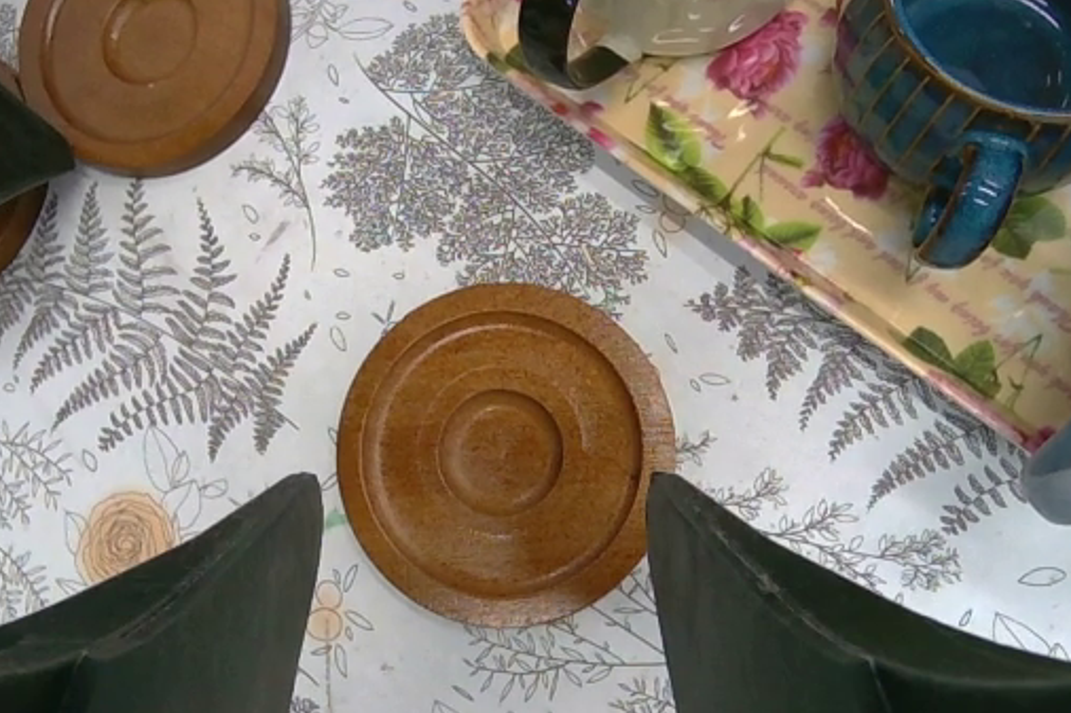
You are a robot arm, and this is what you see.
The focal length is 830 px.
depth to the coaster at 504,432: 27.0 centimeters
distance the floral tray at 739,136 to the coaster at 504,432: 12.2 centimeters
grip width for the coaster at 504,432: 10.7 centimeters
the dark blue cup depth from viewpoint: 24.7 centimeters
